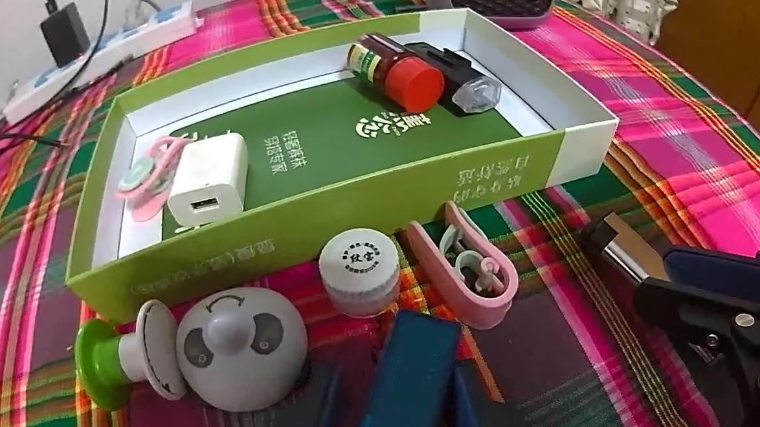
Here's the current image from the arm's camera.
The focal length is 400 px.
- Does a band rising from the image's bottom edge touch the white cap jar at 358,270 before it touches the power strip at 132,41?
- Yes.
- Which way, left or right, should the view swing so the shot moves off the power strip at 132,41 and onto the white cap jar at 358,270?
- Right.
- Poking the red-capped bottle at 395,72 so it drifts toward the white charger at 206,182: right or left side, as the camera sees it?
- Right.
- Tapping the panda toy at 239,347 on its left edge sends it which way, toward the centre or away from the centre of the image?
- Toward the centre.
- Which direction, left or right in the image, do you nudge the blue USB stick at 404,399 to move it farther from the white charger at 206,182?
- Right.
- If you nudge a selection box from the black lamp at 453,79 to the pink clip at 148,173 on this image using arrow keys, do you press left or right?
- Left.
